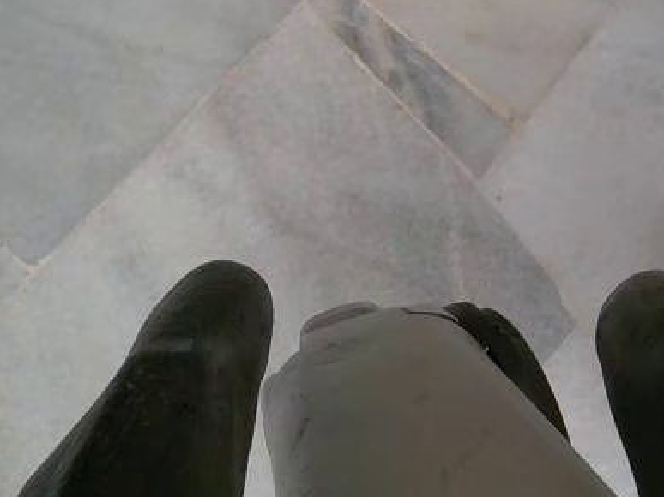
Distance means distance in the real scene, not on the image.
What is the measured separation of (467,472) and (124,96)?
491mm

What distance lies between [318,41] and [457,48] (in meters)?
0.107

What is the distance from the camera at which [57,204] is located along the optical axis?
0.530m

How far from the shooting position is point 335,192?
0.526 m

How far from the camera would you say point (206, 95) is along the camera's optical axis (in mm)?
542

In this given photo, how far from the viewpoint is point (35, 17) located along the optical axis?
0.555 metres

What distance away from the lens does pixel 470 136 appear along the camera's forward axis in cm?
53.2

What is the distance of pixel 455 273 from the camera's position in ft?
1.683

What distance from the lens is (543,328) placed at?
0.504 metres

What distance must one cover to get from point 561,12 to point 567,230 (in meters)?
0.176

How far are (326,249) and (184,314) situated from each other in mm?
434

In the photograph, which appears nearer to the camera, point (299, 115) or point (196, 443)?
point (196, 443)

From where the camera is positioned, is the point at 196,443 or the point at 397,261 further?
the point at 397,261

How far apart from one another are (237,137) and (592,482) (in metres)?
0.462

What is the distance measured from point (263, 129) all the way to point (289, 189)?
0.164 ft

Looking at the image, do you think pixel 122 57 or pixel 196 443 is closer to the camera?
pixel 196 443

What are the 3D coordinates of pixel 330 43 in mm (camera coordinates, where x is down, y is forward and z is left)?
(-157, 547, 1)

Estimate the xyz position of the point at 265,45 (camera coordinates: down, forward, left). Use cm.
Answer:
(-15.4, 54.8, 5.0)

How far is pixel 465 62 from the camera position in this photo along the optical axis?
54.3 cm

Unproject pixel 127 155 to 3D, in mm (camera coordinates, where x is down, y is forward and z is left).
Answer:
(-68, 535, 149)

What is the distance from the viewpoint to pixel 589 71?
0.540 metres
